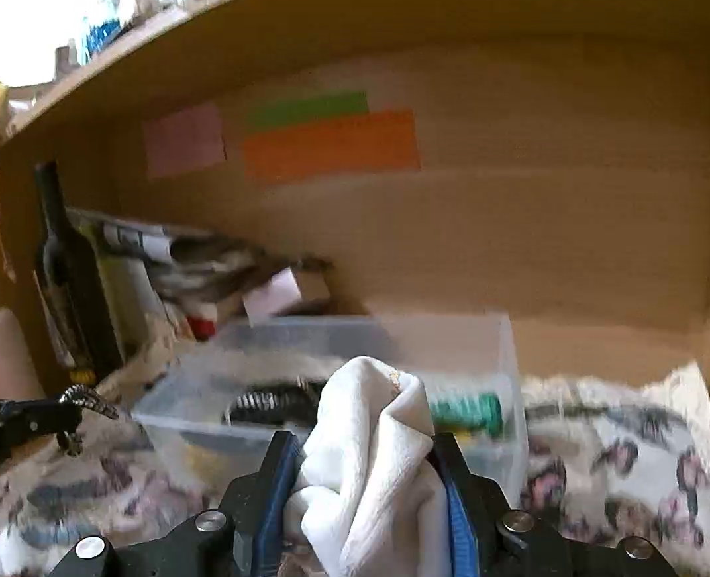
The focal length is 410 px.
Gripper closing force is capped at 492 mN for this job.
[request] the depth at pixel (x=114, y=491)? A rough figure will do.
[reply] 259mm or so.
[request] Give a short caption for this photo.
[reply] Robot gripper holding up a white cloth
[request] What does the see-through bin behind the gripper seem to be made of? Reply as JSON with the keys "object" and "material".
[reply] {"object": "see-through bin", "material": "plastic"}
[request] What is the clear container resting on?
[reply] A patterned cloth
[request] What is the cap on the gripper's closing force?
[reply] 492 mN
